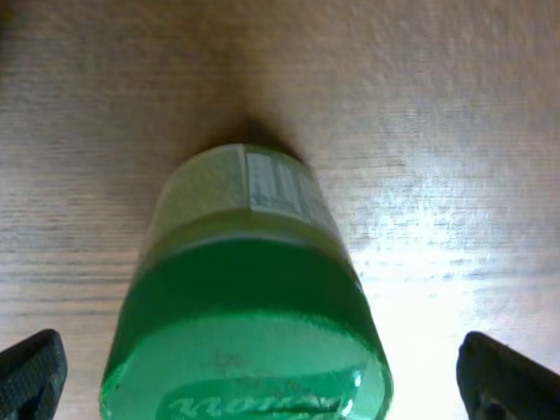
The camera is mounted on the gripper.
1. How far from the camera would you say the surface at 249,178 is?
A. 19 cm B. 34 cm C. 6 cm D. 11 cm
D
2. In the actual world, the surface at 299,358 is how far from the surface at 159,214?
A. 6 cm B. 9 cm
A
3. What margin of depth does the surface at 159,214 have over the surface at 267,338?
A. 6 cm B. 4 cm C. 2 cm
B
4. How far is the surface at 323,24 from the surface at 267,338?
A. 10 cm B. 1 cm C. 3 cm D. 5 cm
A
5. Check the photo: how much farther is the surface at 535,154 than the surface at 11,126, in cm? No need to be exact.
3 cm
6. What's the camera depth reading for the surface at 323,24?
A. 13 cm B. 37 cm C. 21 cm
A
